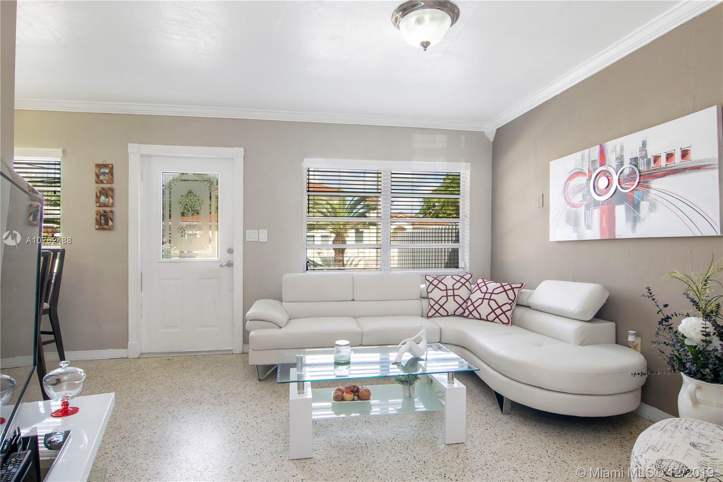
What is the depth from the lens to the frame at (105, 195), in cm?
359.1
